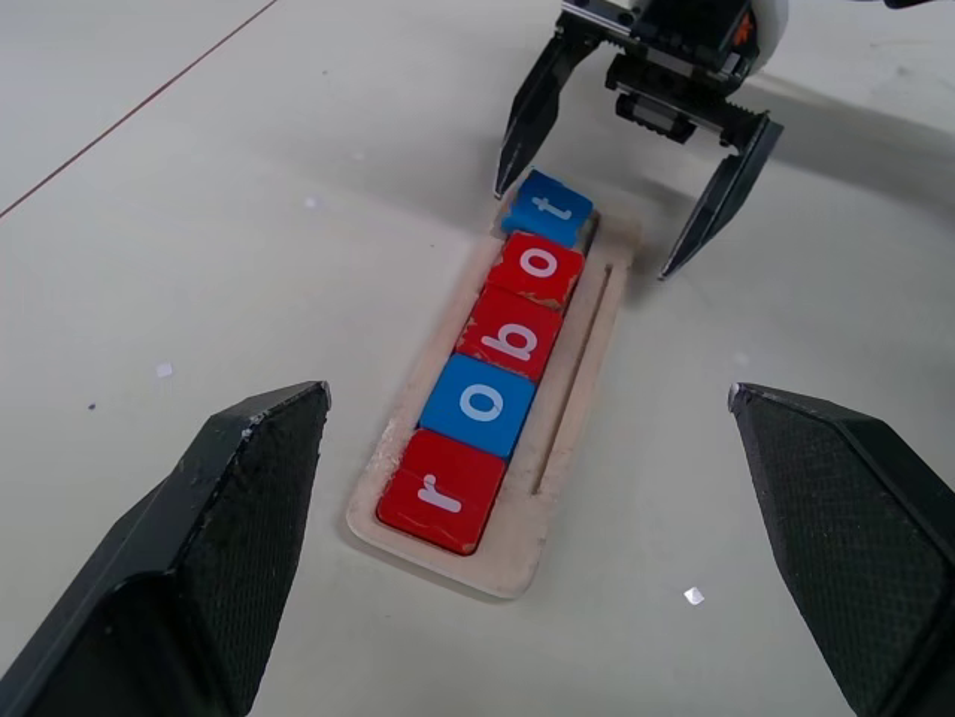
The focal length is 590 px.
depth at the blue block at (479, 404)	0.197 m
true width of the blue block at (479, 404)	0.032 m
